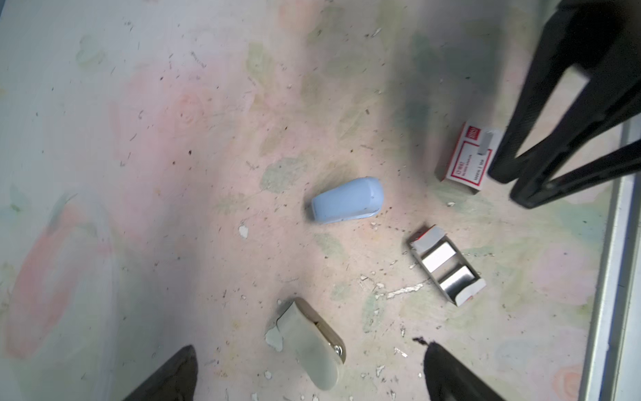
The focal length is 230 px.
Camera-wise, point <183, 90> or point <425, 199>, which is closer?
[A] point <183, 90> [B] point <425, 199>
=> B
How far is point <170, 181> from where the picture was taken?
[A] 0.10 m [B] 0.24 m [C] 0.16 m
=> B
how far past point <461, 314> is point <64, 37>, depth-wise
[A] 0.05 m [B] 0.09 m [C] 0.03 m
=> B
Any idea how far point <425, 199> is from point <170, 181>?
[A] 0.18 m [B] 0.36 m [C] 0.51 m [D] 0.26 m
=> D
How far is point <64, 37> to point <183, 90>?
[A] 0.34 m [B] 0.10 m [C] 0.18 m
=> C
